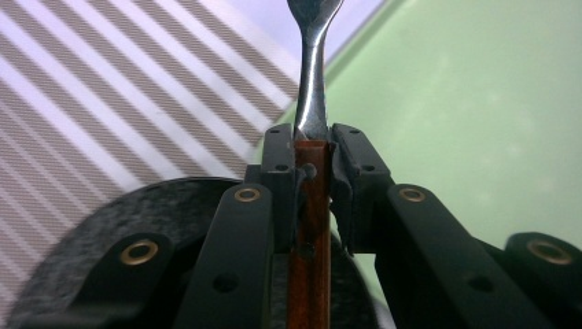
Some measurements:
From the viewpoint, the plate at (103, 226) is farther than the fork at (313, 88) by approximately 0.06 m.
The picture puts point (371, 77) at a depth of 0.22 m.
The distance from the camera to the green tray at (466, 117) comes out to 0.22 m.
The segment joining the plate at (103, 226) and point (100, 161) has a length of 0.05 m.
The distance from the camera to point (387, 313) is 0.18 m.
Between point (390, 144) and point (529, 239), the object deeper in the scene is point (390, 144).
